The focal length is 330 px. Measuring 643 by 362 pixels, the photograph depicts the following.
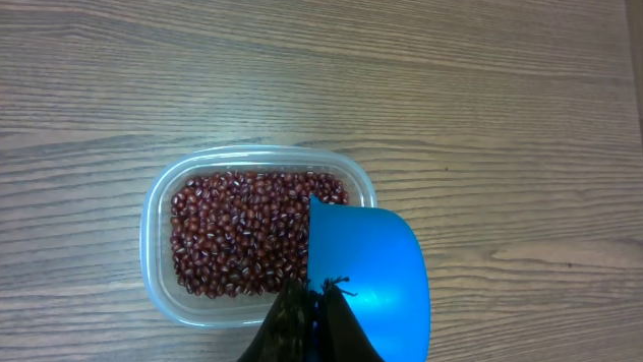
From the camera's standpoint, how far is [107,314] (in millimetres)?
256

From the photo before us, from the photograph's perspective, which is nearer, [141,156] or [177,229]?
[177,229]

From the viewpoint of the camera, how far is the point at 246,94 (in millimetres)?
300

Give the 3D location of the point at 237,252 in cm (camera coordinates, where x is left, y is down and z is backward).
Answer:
(6.1, 5.2, -23.9)

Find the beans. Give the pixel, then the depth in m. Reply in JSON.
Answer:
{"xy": [242, 242], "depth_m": 0.239}

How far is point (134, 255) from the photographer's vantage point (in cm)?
26.4

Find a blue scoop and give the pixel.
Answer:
[368, 278]

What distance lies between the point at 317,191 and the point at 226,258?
85 mm

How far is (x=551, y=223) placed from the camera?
1.261ft

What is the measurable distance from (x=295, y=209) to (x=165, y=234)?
0.09 m

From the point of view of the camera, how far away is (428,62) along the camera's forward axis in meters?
0.36

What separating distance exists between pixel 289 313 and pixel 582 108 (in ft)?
1.63

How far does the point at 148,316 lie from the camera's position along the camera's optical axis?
263 mm

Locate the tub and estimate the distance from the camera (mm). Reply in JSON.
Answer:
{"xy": [153, 216], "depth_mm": 206}

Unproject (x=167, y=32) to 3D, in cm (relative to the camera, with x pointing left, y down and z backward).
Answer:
(13.5, -13.1, -28.6)

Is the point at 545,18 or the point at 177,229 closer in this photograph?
the point at 177,229

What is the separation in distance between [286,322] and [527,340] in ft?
1.32

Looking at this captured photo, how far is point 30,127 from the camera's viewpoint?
0.826 feet

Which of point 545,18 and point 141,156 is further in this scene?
point 545,18

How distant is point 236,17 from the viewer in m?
0.30
